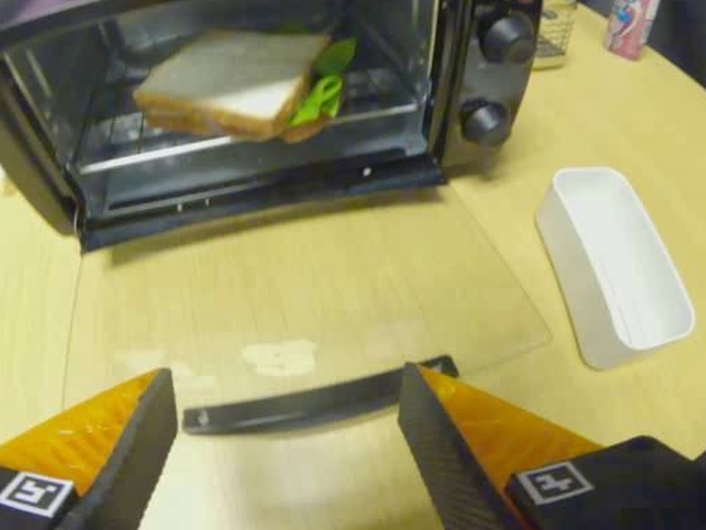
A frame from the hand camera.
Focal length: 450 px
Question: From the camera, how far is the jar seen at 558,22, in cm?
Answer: 40.2 centimetres.

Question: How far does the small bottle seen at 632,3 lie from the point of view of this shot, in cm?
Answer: 40.9 centimetres.

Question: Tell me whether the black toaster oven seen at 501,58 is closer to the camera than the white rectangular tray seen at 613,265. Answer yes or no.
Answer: Yes.

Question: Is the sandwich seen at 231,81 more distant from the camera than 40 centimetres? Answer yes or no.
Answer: No.

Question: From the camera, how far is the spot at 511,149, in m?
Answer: 0.372 metres.

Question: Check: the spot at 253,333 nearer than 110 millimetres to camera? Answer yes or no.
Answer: No.

